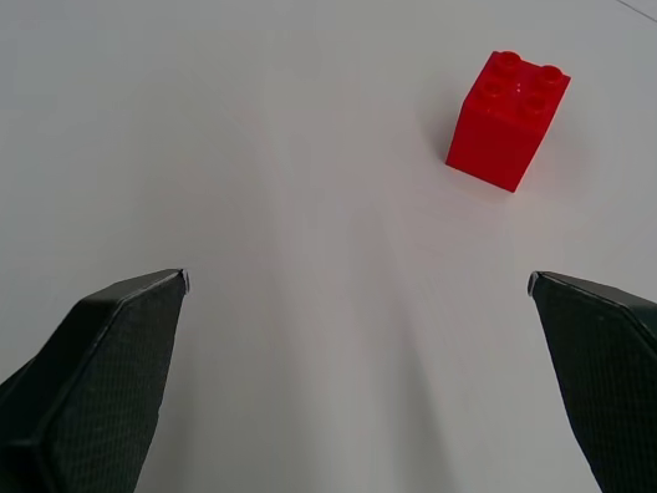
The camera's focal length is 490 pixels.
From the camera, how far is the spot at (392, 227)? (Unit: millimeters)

191 mm

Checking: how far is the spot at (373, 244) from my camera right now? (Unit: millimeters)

187 mm

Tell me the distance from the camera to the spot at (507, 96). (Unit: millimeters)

175 mm

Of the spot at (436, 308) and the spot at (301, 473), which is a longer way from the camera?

the spot at (436, 308)

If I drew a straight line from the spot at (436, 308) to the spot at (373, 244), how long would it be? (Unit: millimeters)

34 mm

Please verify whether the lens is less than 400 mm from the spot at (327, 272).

yes

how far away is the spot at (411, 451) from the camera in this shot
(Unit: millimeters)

147 mm

